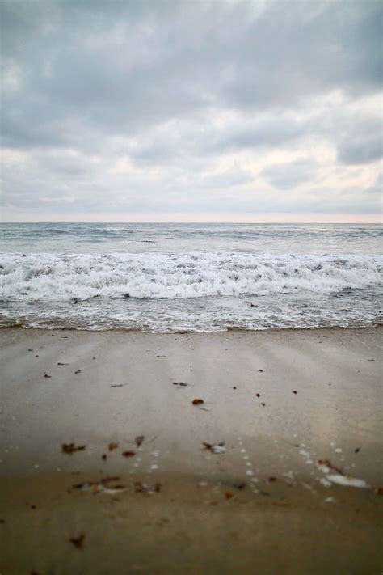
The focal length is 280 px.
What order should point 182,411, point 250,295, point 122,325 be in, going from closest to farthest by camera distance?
point 182,411, point 122,325, point 250,295

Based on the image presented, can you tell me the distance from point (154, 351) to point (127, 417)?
5.30ft

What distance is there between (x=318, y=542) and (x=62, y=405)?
245cm

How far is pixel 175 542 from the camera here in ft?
5.21

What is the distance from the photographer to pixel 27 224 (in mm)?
56781

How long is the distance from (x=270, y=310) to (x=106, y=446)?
5072 millimetres

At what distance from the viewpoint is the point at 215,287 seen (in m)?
8.47

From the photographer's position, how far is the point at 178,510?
1769mm

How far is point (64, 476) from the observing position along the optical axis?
2039mm

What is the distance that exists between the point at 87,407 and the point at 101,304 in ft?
14.5

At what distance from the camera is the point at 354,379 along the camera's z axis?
3461mm

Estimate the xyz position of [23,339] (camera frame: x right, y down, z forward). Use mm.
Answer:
(-2911, 894, 4793)

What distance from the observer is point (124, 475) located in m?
2.05

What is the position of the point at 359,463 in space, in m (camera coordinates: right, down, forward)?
(1.31, 1.37, 2.15)

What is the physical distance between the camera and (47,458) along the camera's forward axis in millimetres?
2219

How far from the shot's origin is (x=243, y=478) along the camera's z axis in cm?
202

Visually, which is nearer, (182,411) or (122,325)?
(182,411)

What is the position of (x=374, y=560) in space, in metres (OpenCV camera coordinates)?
(1.01, 1.51, 1.54)

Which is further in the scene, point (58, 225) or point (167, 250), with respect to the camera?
point (58, 225)

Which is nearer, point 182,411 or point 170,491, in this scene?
point 170,491

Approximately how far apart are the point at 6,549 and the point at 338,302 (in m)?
7.64

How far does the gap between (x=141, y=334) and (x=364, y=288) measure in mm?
7802

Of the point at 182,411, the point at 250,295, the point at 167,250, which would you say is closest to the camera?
the point at 182,411
